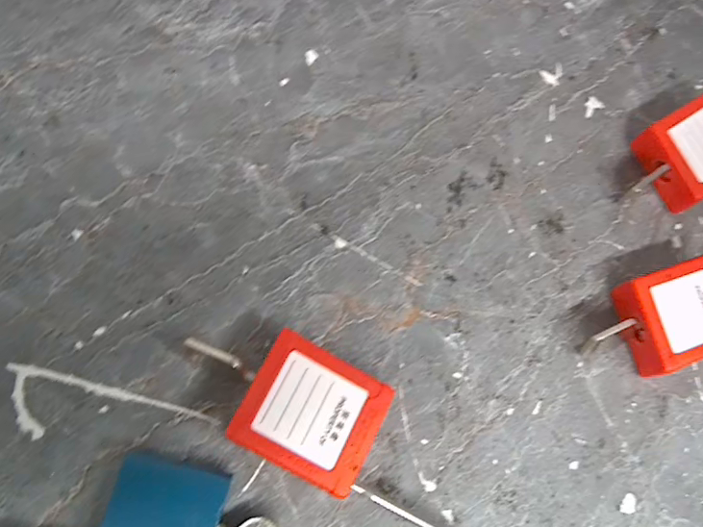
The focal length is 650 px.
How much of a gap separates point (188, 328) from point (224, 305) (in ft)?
0.047

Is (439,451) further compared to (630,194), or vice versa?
(630,194)

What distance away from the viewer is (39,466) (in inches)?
9.14

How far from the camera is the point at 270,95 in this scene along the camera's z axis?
0.902 feet

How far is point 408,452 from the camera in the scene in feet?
0.806

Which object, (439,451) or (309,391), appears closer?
(309,391)

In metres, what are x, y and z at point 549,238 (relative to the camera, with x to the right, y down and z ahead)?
(0.089, -0.010, 0.275)

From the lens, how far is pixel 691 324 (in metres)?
0.251

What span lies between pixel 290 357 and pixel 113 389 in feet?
0.204

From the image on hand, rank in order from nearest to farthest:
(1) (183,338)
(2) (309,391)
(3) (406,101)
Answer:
(2) (309,391)
(1) (183,338)
(3) (406,101)

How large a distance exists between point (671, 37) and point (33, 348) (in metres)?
0.313

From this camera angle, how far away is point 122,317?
247 millimetres

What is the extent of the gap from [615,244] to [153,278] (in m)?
0.193

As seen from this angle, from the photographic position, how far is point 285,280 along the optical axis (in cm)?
25.7

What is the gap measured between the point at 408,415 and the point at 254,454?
0.187ft

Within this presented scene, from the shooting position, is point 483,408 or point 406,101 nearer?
point 483,408

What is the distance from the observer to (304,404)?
0.225 metres

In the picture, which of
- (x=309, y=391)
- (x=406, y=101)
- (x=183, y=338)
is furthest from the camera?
(x=406, y=101)

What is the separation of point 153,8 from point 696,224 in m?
0.256

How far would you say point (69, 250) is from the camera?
25.0 cm

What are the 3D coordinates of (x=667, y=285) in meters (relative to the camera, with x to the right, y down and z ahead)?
(0.134, 0.008, 0.254)

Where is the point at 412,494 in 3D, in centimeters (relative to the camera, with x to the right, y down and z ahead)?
(2.4, 8.0, 24.2)

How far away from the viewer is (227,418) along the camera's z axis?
24.2 cm
